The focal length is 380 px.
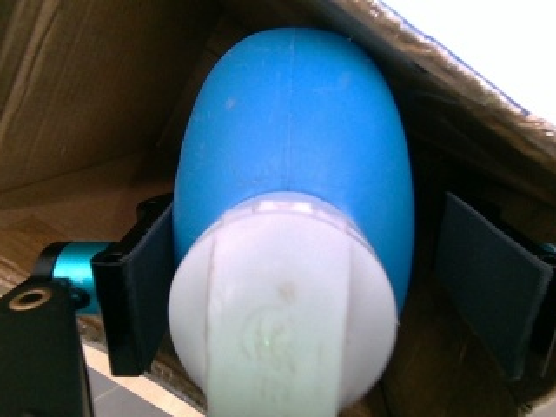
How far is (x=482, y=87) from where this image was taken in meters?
0.069

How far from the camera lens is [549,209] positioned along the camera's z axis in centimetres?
9.7

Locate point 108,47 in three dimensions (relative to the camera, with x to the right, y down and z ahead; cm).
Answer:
(-5.7, -5.4, 12.7)

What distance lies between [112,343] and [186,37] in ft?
0.536

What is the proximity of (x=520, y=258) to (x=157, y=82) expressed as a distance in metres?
0.172

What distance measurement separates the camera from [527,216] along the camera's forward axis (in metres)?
0.104

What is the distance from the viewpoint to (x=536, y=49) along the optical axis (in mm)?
210

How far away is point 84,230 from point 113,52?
0.063 meters

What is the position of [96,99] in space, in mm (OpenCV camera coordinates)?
(-67, -40, 139)

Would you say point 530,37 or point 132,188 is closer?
point 132,188

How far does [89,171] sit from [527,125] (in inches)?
6.35

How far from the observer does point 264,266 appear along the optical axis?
0.186 ft

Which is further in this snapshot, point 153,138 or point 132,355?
point 153,138

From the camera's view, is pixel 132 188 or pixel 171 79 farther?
pixel 171 79

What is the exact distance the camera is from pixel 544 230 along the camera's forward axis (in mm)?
95

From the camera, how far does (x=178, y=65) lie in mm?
201

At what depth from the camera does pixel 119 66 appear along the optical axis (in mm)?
142

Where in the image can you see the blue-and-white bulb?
[294, 216]
